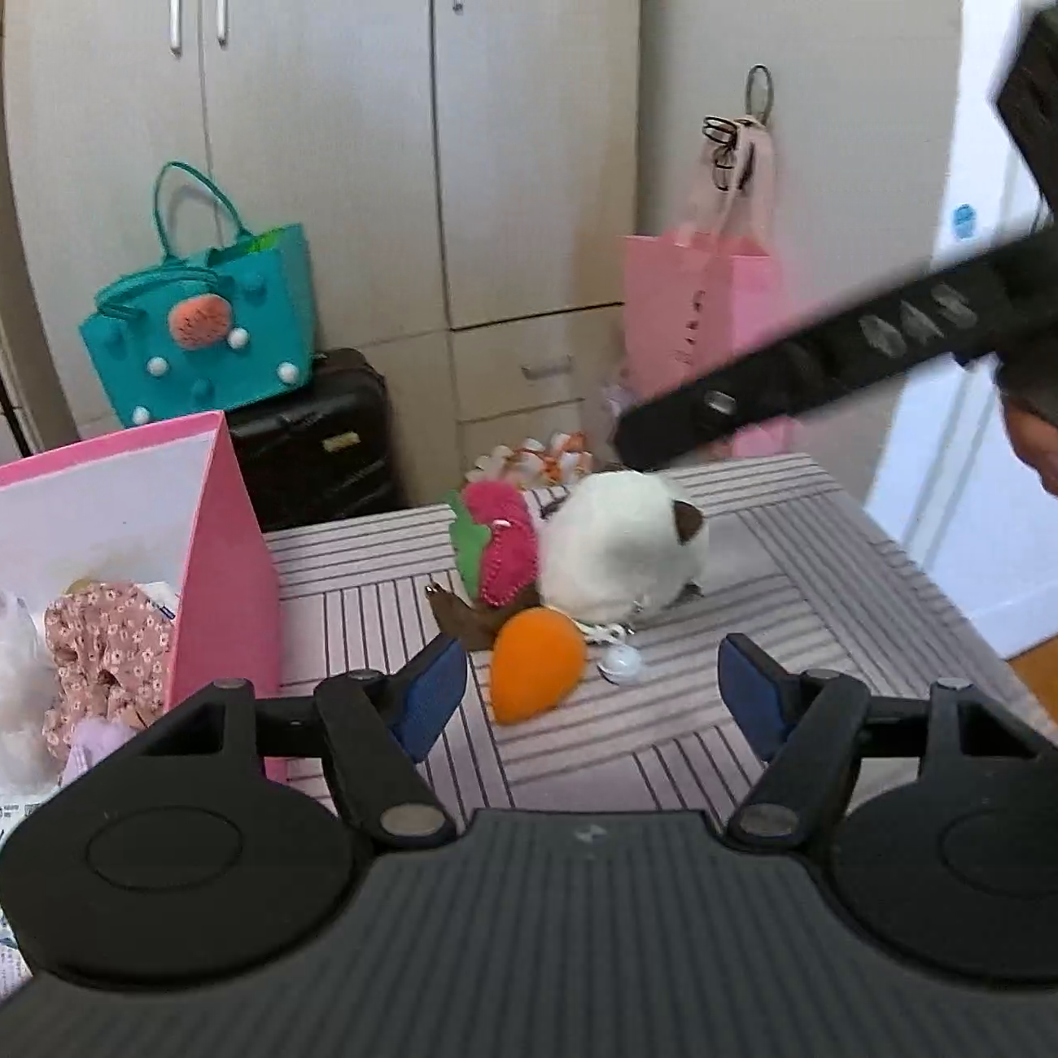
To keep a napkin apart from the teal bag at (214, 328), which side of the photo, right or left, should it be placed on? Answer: Right.
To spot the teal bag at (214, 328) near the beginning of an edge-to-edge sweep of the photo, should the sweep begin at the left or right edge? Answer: Left.
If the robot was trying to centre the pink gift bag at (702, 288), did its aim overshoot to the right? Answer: No.
